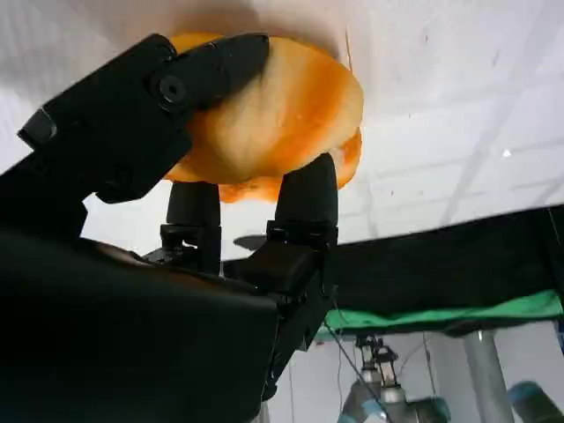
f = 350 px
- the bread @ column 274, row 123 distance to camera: 4.4 inches
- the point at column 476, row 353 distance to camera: 57.3 inches
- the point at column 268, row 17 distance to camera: 5.1 inches
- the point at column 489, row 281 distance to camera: 27.8 inches
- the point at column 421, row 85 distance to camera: 6.9 inches
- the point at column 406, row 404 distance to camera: 41.5 inches
